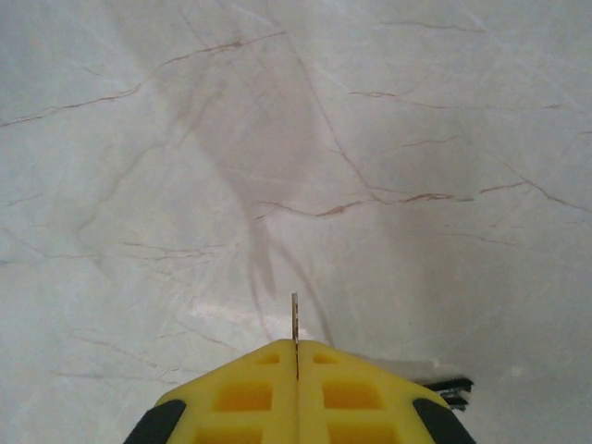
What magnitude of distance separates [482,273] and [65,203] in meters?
0.137

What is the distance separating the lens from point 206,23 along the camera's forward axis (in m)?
0.102

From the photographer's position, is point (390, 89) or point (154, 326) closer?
point (390, 89)

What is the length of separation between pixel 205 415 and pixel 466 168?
79 millimetres

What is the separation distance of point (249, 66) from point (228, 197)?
3.8 centimetres

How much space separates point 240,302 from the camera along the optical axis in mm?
115

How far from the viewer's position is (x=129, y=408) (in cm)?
13.8

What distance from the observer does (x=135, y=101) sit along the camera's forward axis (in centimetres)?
11.4

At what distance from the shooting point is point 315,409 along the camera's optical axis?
61 mm

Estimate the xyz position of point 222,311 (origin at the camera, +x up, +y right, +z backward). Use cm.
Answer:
(-2.8, -2.2, -11.8)

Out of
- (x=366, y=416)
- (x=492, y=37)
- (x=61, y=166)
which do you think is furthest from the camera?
(x=61, y=166)

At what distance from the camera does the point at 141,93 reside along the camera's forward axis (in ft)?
0.369

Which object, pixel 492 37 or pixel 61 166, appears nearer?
pixel 492 37

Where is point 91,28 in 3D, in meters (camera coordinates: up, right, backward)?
(0.062, -0.063, -0.114)

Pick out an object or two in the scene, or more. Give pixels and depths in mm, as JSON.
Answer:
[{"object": "thin grey metal key", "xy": [295, 324], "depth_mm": 110}]

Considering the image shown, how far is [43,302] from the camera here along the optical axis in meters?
0.142

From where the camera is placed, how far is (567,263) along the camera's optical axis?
0.282ft

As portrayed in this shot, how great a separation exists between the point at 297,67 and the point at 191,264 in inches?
2.67
